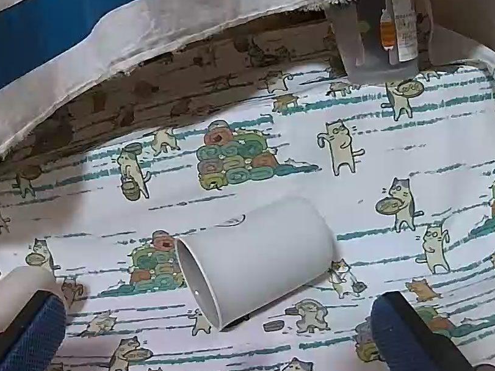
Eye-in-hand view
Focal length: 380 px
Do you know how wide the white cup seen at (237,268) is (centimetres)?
Probably around 6.7 centimeters.

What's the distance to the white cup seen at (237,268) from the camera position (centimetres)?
I'd estimate 26.1 centimeters.

